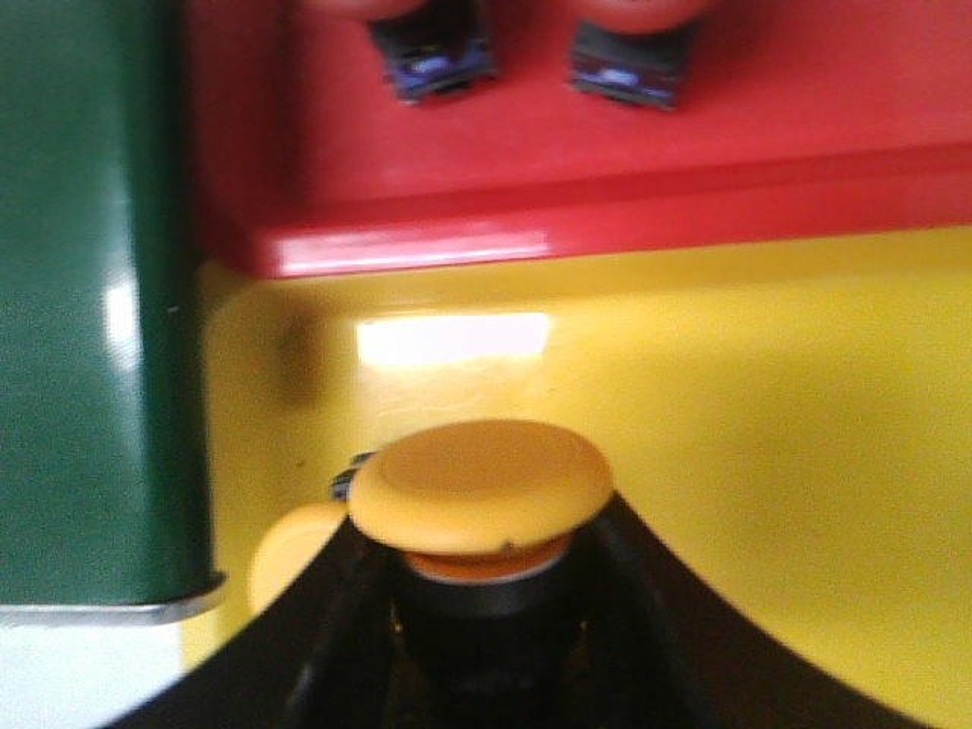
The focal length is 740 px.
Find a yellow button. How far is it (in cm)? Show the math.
Position in the image: (480, 486)
Opposite edges: (353, 486), (611, 486)
Apparent size = 611 − 353 = 258 px
Physical size ≈ 3.5 cm
Distance = focal length × physical size ÷ apparent size = 740 × 3.5 ÷ 258 = 10.0 cm
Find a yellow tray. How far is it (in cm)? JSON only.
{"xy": [770, 394], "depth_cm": 21.9}
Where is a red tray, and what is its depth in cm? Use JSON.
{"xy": [822, 122], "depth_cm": 20.9}
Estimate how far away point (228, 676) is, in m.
0.069
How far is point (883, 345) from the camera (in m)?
0.213
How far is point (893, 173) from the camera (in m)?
0.177
